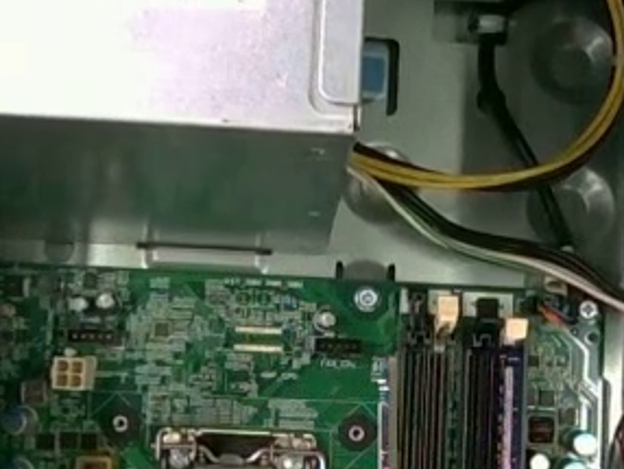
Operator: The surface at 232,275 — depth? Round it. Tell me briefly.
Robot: Around 11 inches.
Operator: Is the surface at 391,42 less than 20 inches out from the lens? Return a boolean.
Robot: True
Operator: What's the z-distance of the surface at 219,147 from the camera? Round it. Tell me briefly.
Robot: Its depth is about 6 inches.
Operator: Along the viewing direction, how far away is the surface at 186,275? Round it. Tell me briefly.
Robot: Somewhere near 11 inches.
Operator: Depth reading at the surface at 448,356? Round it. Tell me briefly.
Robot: Estimated at 11 inches.
